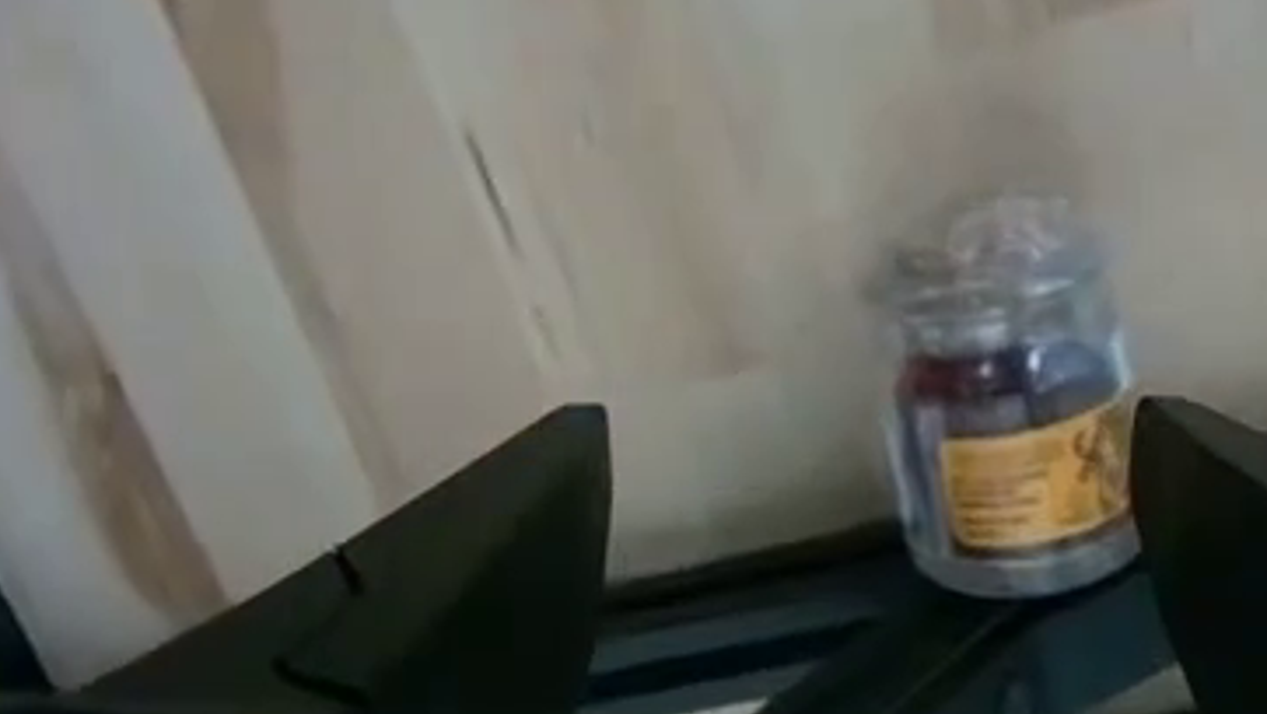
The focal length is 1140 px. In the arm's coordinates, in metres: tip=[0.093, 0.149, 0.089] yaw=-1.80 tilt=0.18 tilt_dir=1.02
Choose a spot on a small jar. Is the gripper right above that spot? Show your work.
Small jar: at (1009, 379)
Where the gripper would land: (944, 210)
Gap right in the picture ≈ 0.012 m
Gap up in the picture ≈ -0.018 m
Picture right, in the arm's axes = (cos(yaw), sin(yaw)) = (cos(-1.80), sin(-1.80)) = (-0.227, -0.974)
Picture up, in the arm's axes = (-sin(yaw), cos(yaw)) = (0.974, -0.227)
Move = gap right × picture right + gap up × picture up = 0.012 × (-0.227, -0.974) + (-0.018) × (0.974, -0.227) = (-0.020, -0.008) m
Target = tip + move = (0.093, 0.149) + (-0.020, -0.008) = (0.073, 0.141) m
Distance to move = √((-0.020)² + (-0.008)²) = 0.022 m
Lined up (within 0.02 m)? 0.022 ≥ 0.02, so no
